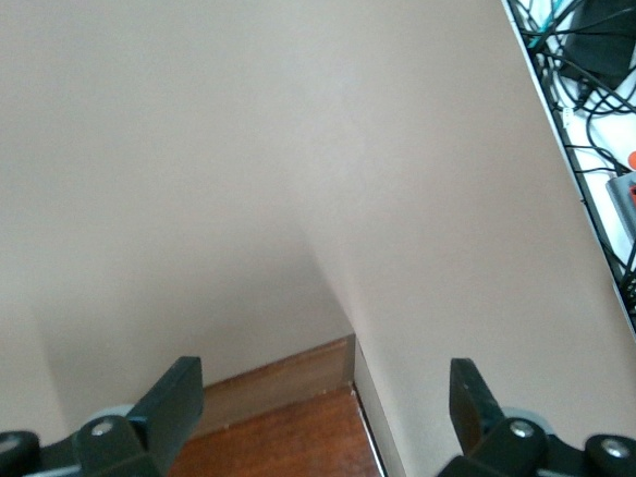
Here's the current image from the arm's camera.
the box at pixel (294, 427) above/below tool axis (wrist cam): 13 centimeters down
fingertip plane to the box at pixel (294, 427): 18 centimeters
sideways move to the box at pixel (294, 427): 4 centimeters left
